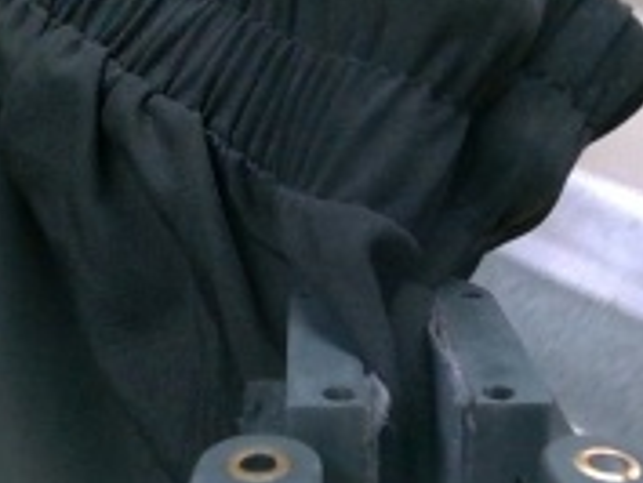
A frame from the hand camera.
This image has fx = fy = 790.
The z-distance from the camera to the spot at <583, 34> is 13 cm.
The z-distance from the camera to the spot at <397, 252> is 11 cm.
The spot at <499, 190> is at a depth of 13 cm.
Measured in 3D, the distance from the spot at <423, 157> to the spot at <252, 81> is 3 cm.
